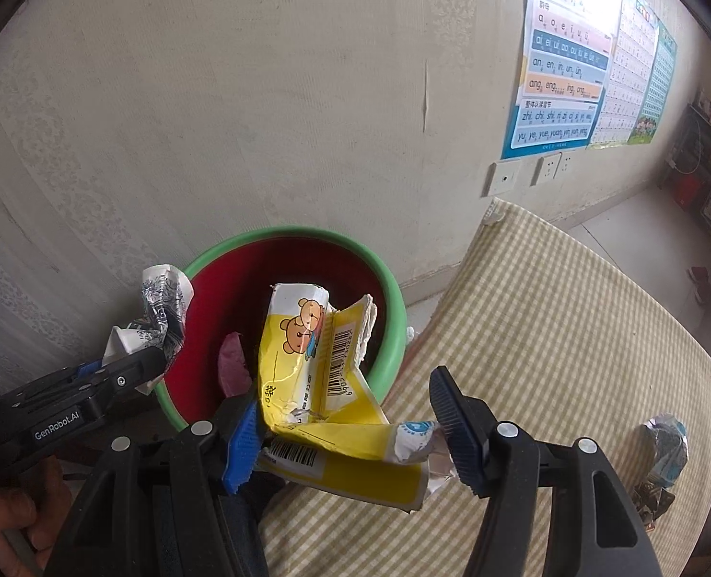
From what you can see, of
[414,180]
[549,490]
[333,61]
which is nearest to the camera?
[549,490]

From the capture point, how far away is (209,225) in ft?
1.207

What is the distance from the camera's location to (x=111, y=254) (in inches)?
12.33

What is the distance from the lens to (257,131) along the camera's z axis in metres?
0.299

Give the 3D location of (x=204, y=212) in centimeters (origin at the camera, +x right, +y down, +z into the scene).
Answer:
(-20.2, -10.3, 35.0)

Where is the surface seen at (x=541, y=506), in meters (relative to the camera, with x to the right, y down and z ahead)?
(0.154, 0.178, 0.154)

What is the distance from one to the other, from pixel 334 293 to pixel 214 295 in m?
0.145

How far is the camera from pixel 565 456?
0.197ft

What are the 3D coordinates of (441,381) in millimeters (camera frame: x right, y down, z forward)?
(32, 34, 100)

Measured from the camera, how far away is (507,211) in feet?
1.097

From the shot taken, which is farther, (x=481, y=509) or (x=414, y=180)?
(x=414, y=180)

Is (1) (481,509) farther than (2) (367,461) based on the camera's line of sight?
Yes

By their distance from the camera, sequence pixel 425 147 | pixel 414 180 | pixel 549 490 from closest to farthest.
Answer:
1. pixel 549 490
2. pixel 425 147
3. pixel 414 180

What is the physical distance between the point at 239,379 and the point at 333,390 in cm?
23.3

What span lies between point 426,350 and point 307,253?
0.168 metres

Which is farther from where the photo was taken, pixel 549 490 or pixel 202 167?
pixel 202 167

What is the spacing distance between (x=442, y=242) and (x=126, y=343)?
622 mm

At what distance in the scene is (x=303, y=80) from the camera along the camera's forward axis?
0.887 feet

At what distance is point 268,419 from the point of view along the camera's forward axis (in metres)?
0.092

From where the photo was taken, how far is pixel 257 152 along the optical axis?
0.321 metres

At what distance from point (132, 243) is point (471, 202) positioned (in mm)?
620

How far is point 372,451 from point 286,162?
1.170 ft

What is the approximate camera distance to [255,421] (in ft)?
0.289
